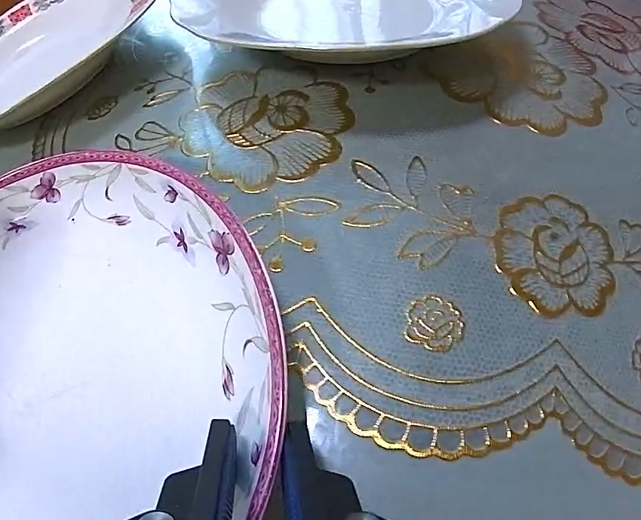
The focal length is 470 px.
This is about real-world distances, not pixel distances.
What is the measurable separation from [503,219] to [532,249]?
0.055 feet

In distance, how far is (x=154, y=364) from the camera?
14.4 centimetres

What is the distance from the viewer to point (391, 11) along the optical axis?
25.4cm

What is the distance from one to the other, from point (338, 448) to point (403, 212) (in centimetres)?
9.2

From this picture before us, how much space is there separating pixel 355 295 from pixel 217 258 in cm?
4.9

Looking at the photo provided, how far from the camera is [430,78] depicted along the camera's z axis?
0.22 metres

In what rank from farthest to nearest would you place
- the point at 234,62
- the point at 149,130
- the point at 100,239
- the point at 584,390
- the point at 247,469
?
the point at 234,62 > the point at 149,130 > the point at 100,239 > the point at 584,390 > the point at 247,469

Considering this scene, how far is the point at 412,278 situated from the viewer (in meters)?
0.16

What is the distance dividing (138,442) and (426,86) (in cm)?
20.4

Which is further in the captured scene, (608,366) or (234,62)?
(234,62)

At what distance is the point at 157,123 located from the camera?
0.22m

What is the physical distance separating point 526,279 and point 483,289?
1.8 cm

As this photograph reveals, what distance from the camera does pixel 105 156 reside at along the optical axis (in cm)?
17.0

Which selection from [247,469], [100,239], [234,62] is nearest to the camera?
[247,469]

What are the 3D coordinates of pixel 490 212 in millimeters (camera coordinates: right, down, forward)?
(68, -20, 175)

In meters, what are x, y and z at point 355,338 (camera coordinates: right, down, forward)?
(0.012, 0.026, 0.151)

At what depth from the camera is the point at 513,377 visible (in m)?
0.14

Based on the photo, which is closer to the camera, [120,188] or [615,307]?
[615,307]

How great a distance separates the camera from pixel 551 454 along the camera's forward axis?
0.12 meters

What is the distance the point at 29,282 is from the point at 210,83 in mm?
141

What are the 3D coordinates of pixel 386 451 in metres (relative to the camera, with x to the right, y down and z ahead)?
(0.021, 0.057, 0.131)

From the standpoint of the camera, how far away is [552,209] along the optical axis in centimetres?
17.4

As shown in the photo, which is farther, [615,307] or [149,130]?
[149,130]
